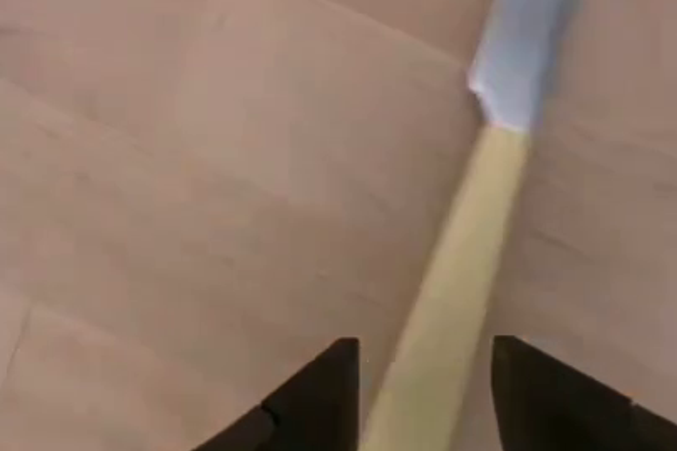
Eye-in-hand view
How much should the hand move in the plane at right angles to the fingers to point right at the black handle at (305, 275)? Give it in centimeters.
This photo doesn't show any black handle.
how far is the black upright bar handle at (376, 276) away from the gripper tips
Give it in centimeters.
I can't spot any black upright bar handle.
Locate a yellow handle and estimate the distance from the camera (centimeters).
(456, 279), 13.0 cm
